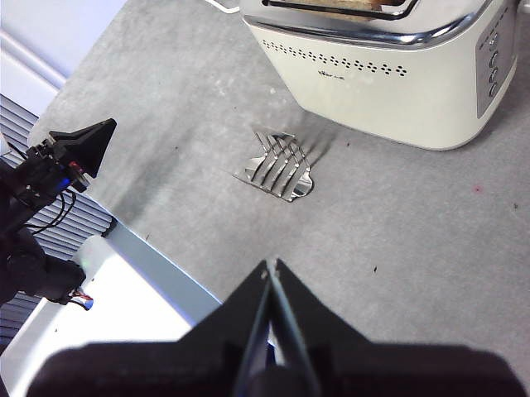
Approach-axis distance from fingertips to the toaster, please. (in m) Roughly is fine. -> ~0.22 meters
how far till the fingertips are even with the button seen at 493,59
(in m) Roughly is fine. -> ~0.24 meters
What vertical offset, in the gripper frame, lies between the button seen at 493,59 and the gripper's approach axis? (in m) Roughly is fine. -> 0.07 meters up
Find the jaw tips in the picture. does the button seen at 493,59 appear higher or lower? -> Higher
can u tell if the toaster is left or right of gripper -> Right
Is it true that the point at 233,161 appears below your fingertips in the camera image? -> No
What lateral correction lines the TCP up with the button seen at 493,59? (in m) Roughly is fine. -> 0.19 meters right
